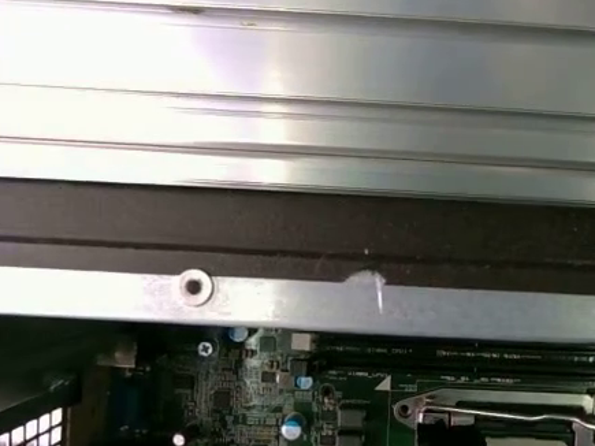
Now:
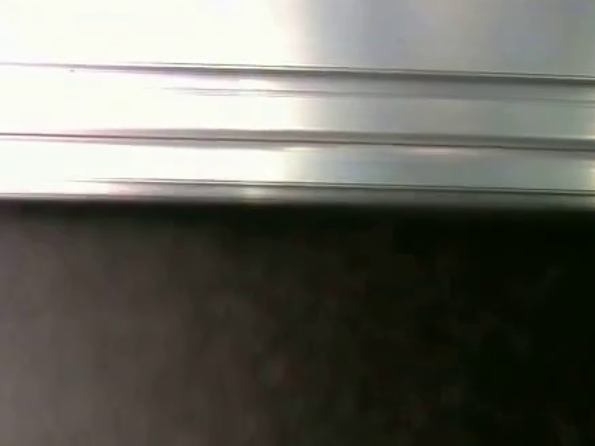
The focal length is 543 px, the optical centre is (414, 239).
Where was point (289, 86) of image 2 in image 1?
[438, 119]
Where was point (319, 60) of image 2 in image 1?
[463, 101]
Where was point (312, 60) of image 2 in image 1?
[457, 101]
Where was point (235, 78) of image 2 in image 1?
[397, 112]
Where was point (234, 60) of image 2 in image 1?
[398, 99]
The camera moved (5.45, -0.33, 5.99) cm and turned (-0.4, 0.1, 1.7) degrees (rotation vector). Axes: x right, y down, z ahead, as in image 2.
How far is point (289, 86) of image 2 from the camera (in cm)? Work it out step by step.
Same point in image 1: (438, 119)
Lens distortion: small
Corrected for the turn = (438, 119) rotated by (0.4, -0.1, -1.7) degrees = (433, 114)
Disparity in x = 433 − 289 = 144 px
Pixels from centre = 433 − 414 = 19 px
Depth = (focal length × move right − pixels from centre × move ahead) / disparity = (543 × 5.45 − 19 × 5.99) / 144 = (2959.35 − 113.81) / 144 = 2845.54 / 144 = 19.8 cm
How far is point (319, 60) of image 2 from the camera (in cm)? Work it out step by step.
Same point in image 1: (463, 101)
Lens distortion: small
Corrected for the turn = (463, 101) rotated by (0.4, -0.1, -1.7) degrees = (458, 96)
Disparity in x = 458 − 319 = 139 px
Pixels from centre = 458 − 414 = 44 px
Depth = (focal length × move right − pixels from centre × move ahead) / disparity = (543 × 5.45 − 44 × 5.99) / 139 = (2959.35 − 263.56) / 139 = 2695.79 / 139 = 19.4 cm
